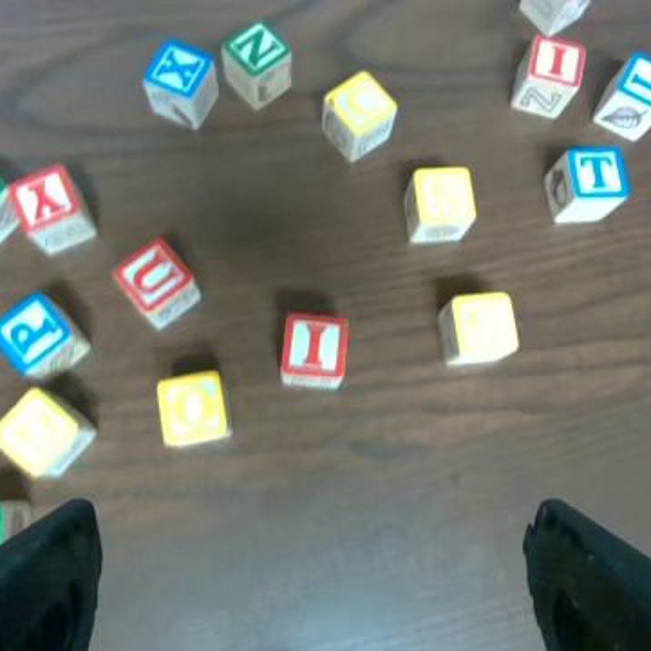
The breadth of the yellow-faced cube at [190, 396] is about 1.2 inches.
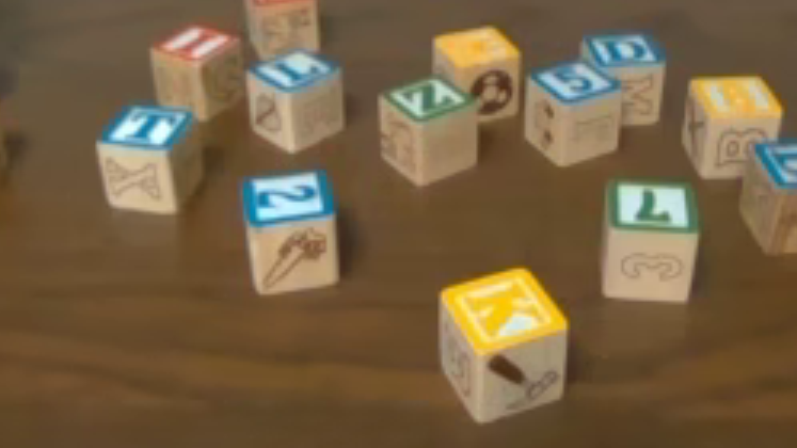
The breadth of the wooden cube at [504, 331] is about 1.6 inches.
